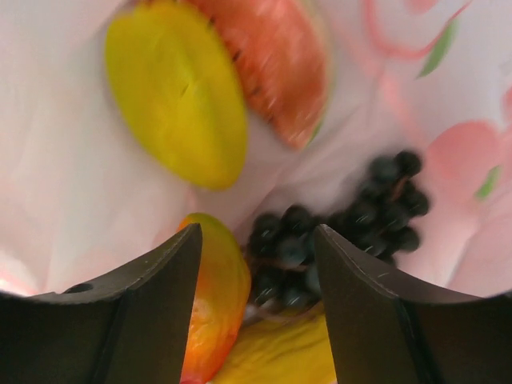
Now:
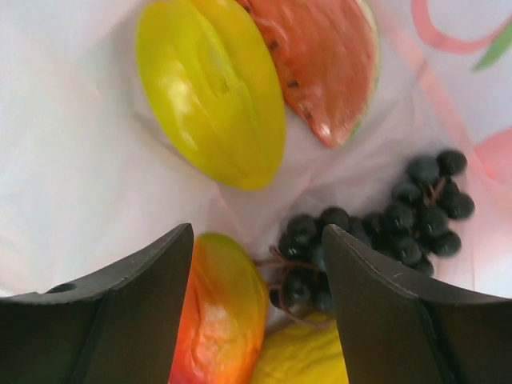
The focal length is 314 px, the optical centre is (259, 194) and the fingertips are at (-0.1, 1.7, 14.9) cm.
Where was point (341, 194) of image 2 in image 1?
[305, 194]
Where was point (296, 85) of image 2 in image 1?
[259, 92]
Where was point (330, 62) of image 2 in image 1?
[288, 71]
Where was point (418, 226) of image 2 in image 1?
[381, 222]
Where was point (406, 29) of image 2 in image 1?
[359, 42]
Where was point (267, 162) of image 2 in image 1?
[232, 162]
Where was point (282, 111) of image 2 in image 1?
[245, 114]
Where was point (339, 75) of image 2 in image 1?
[298, 82]
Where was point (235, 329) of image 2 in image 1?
[212, 312]
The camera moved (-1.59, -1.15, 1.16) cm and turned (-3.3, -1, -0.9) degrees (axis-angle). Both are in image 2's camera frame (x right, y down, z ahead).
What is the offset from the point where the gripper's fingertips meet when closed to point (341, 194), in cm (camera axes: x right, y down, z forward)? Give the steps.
Match in image 1: (305, 194)
Lens distortion: small
Without the rotation = (305, 194) rotated by (3.3, 1, 0.9) degrees = (311, 177)
Shift in x = 311 - 341 = -30 px
Pixels from centre = 311 - 259 = 52 px
Depth = (focal length · move right - pixels from centre · move ahead) / shift = (314 · (-1.59) - 52 · 1.16) / (-30) = (-499.26 - 60.32) / (-30) = -559.58 / (-30) = 18.7 cm
Right of the camera = (x - centre x) · depth / focal length = (341 - 259) · 18.7 / 314 = 4.9 cm
Down from the camera = (y - centre y) · depth / focal length = (194 - 194) · 18.7 / 314 = 0.0 cm
Offset = (right, down, depth) - fingertips = (4.9, 0.0, 18.7) - (-0.1, 1.7, 14.9) = (5.0, -1.7, 3.8) cm
Is that point where the fingertips would close? no
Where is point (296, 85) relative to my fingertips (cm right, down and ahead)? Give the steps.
Match in image 1: (259, 92)
Lens distortion: small
Without the rotation = (259, 92) rotated by (3.3, 1, 0.9) degrees = (266, 72)
Shift in x = 266 - 296 = -30 px
Pixels from centre = 266 - 259 = 7 px
Depth = (focal length · move right - pixels from centre · move ahead) / shift = (314 · (-1.59) - 7 · 1.16) / (-30) = (-499.26 - 8.12) / (-30) = -507.38 / (-30) = 16.9 cm
Right of the camera = (x - centre x) · depth / focal length = (296 - 259) · 16.9 / 314 = 2.0 cm
Down from the camera = (y - centre y) · depth / focal length = (85 - 194) · 16.9 / 314 = -5.9 cm
Offset = (right, down, depth) - fingertips = (2.0, -5.9, 16.9) - (-0.1, 1.7, 14.9) = (2.1, -7.6, 2.0) cm
Is that point where the fingertips would close? no
